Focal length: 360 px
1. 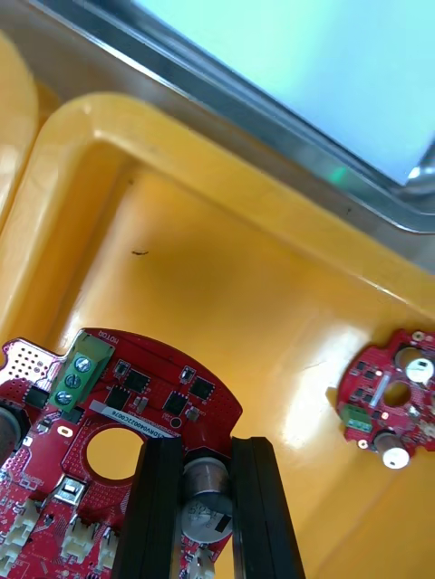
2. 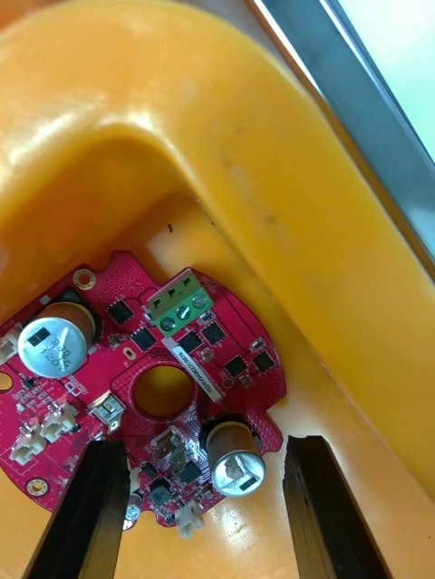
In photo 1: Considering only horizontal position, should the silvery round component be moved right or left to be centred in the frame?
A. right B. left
B.
